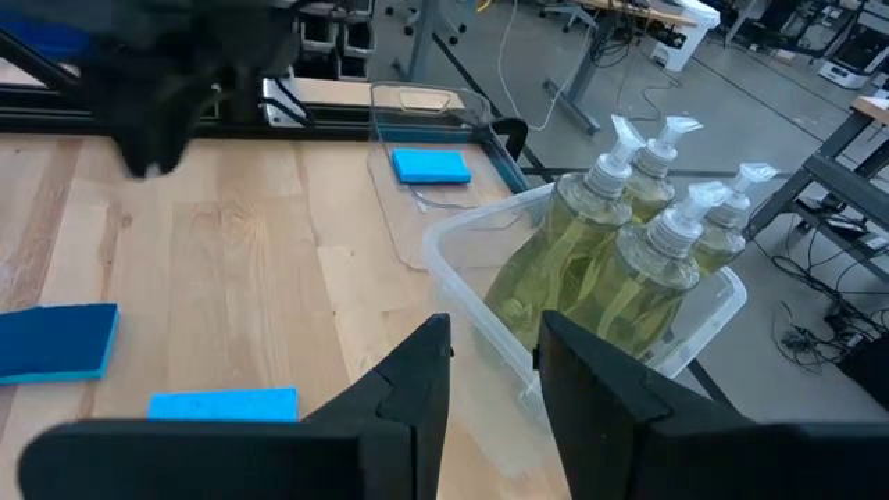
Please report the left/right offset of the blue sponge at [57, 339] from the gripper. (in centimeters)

For the blue sponge at [57, 339]: 31.2 centimeters to the left.

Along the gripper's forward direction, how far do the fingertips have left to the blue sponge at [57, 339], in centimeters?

Close to 20.0 centimeters.

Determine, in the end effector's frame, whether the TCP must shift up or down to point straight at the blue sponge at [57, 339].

In the gripper frame, the vertical direction toward the blue sponge at [57, 339] is down.

